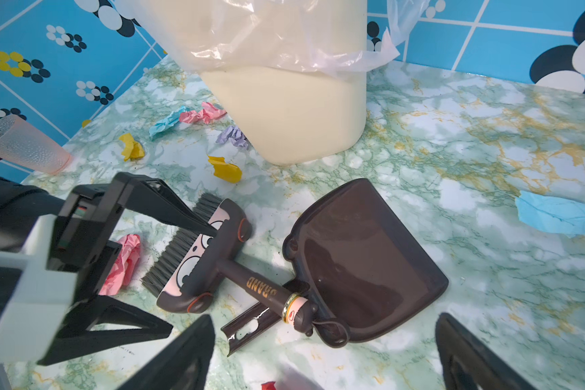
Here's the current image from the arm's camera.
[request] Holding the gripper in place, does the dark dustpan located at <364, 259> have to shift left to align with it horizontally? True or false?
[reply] true
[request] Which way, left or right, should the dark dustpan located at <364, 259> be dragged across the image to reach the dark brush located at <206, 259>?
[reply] left
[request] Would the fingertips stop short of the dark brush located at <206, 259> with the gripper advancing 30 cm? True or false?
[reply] false
